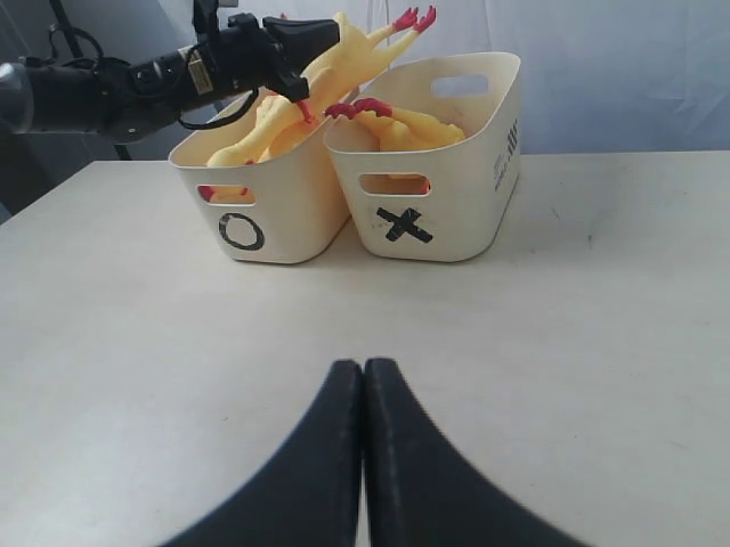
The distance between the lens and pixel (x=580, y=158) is 28.2 inches.
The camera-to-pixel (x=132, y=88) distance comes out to 19.2 inches.
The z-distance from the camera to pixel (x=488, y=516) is 2.5 inches.
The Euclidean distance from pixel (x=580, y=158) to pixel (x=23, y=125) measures 23.8 inches.
